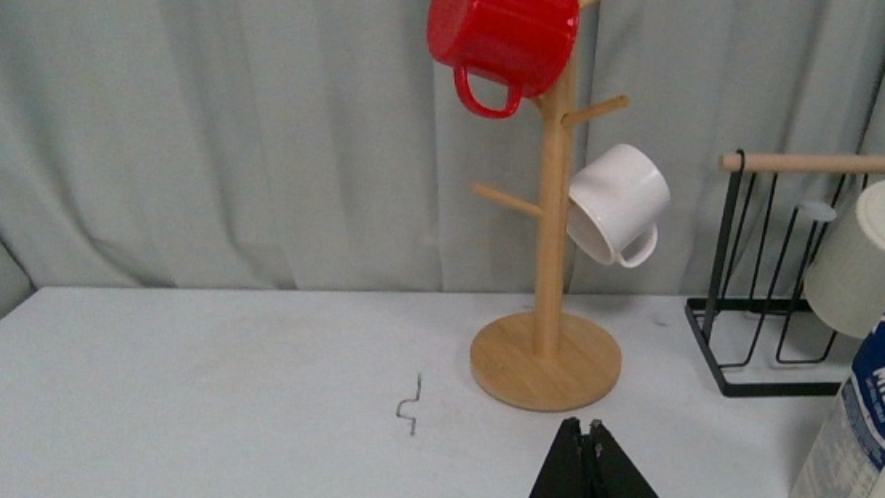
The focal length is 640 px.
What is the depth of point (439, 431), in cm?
47.2
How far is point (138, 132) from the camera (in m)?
0.513
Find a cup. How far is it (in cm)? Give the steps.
Location: (620, 192)
Opposite edges: (598, 261), (633, 147)
Size in the image = sqrt((633 - 598)**2 + (261 - 147)**2) = 119 px
Actual size ~ 9.0 cm
Depth = focal length * actual size / size in the image = 640 * 9.0 / 119 = 48.4 cm
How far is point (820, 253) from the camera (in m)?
0.485
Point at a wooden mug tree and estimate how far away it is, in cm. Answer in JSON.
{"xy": [541, 359], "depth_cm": 52.6}
